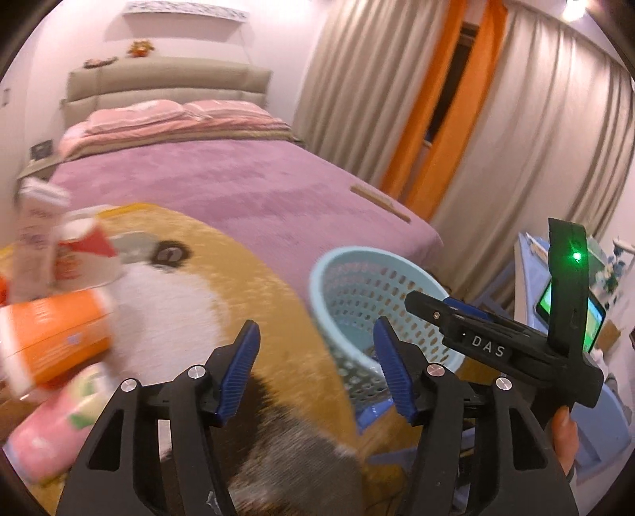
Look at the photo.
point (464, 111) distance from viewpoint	127 centimeters
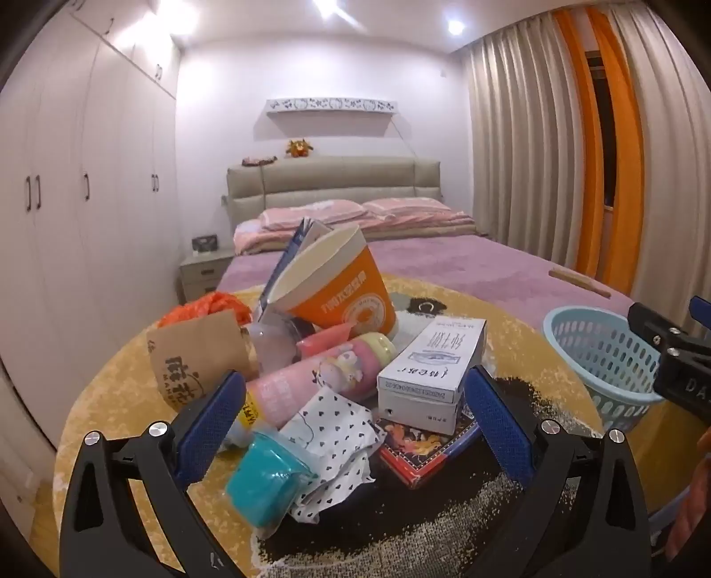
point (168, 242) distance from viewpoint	175 centimeters
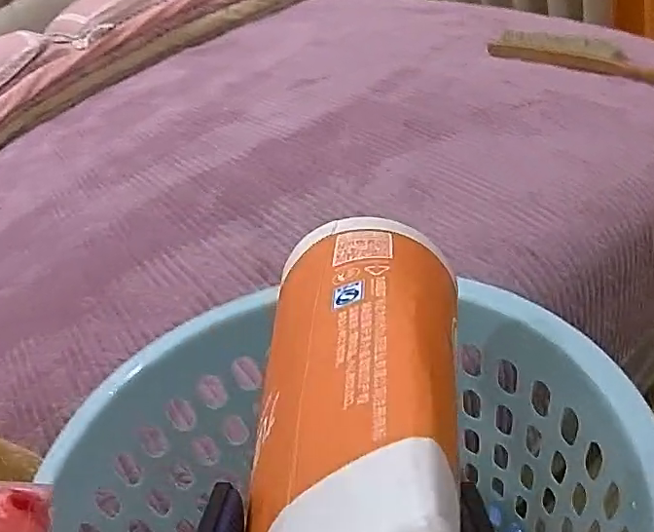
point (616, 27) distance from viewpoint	154 centimeters
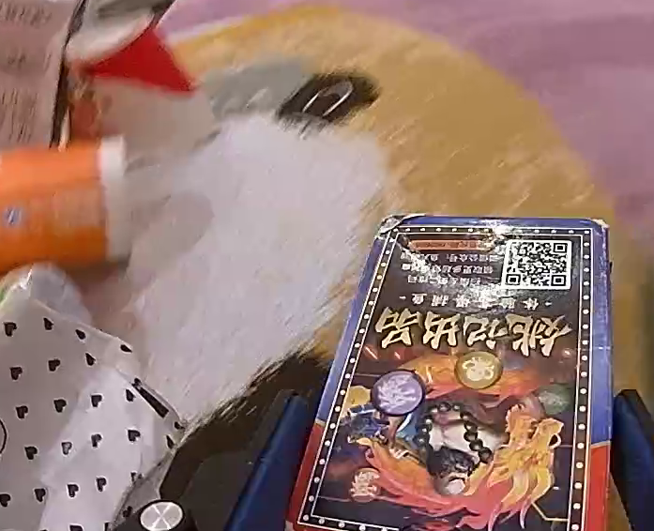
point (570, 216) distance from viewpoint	20 centimeters
